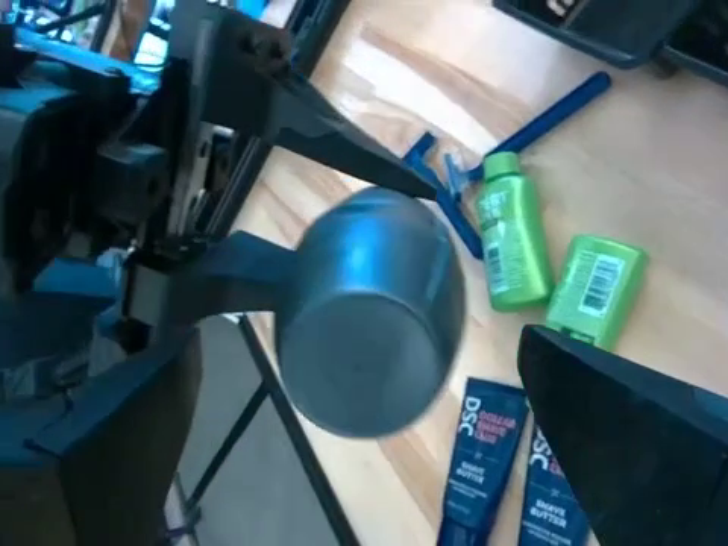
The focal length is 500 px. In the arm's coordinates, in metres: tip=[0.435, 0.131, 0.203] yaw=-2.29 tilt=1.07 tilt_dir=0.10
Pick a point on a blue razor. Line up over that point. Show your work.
Blue razor: at (561, 112)
Going straight down, the gripper lands at: (704, 387)
Offset right in the picture ≈ -0.043 m
Offset up in the picture ≈ 0.168 m
Picture right, in the arm's axes = (cos(yaw), sin(yaw)) = (cos(-2.29), sin(-2.29)) = (-0.659, -0.752)
Picture up, in the arm's axes = (-sin(yaw), cos(yaw)) = (0.752, -0.659)
Move = offset right × picture right + offset up × picture up = -0.043 × (-0.659, -0.752) + 0.168 × (0.752, -0.659) = (0.155, -0.078) m
New position = tip + move = (0.435, 0.131) + (0.155, -0.078) = (0.590, 0.053) m
Length of the move = √(0.155² + (-0.078)²) = 0.174 m
Lined up already (within 0.02 m)? 0.174 ≥ 0.02, so no
